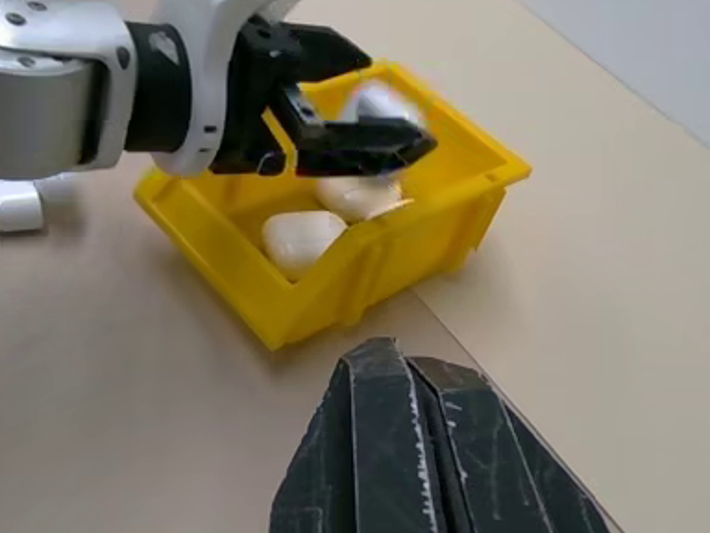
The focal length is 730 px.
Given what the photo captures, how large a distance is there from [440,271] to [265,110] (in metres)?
0.160

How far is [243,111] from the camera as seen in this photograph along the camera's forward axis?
29.4 cm

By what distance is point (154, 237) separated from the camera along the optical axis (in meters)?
0.382

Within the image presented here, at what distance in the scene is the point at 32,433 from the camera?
28.3cm

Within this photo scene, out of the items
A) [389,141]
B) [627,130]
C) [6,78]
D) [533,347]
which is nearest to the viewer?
[6,78]

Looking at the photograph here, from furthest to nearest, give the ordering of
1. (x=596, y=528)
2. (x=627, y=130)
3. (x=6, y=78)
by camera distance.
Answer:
(x=627, y=130) → (x=6, y=78) → (x=596, y=528)

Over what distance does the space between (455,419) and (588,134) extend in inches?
22.60

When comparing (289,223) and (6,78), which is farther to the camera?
(289,223)

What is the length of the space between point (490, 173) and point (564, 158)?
202mm

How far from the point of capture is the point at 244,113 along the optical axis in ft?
0.967

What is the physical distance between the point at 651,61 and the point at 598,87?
48 mm

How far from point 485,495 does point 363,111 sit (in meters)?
0.311

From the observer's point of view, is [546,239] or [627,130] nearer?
[546,239]

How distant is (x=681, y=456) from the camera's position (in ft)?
1.206

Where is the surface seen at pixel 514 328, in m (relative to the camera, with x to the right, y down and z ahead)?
(0.090, 0.035, 0.406)

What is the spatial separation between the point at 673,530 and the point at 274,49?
0.913 ft

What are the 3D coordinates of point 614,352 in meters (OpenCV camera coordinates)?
(0.149, 0.049, 0.414)

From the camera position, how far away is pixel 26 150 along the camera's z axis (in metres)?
0.257

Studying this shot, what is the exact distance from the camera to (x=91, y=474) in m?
0.278

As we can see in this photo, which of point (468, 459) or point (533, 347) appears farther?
point (533, 347)

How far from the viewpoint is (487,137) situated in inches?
16.14

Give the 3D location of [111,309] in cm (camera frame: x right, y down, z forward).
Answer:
(-11.4, 2.0, 34.0)

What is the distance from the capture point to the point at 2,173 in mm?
260
